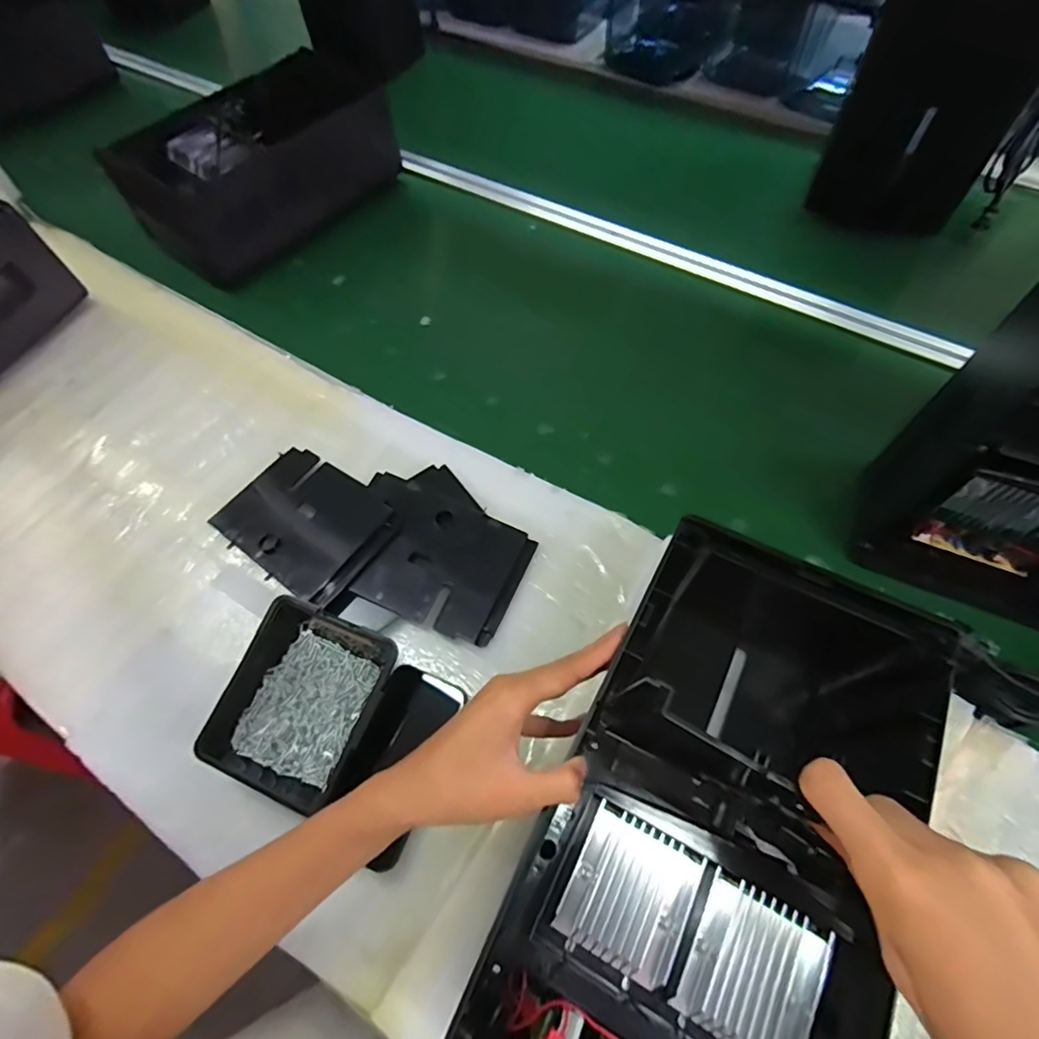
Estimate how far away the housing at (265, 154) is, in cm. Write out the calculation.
Opposite edges: (143, 228), (390, 106)
True span ≈ 39.9 cm
Span in the image = √((390 − 143)² + (228 − 106)²) = 275 px
Focal length ≈ 540 px
Depth = focal length × true span ÷ span in the image = 540 × 39.9 ÷ 275 = 78.3 cm
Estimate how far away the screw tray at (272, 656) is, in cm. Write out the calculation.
Opposite edges: (355, 624), (264, 794)
True span ≈ 16.1 cm
Span in the image = √((355 − 264)² + (794 − 624)²) = 193 px
Depth = focal length × true span ÷ span in the image = 540 × 16.1 ÷ 193 = 45.0 cm
